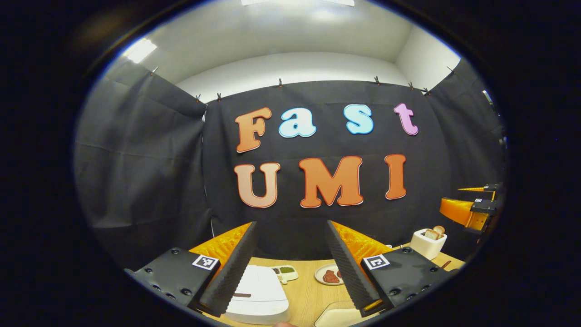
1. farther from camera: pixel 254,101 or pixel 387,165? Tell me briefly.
Pixel 254,101 is further.
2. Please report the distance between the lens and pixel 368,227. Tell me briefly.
About 0.673 m from the camera.
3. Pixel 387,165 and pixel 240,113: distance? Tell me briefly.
Just about 1.105 m.
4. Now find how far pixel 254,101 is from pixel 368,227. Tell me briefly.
approx 1.263 m
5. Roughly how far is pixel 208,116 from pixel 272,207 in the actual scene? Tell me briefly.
1.041 m or so.
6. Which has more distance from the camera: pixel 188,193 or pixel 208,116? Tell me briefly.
I think pixel 208,116.
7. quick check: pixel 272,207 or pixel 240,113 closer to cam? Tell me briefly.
Closer: pixel 272,207
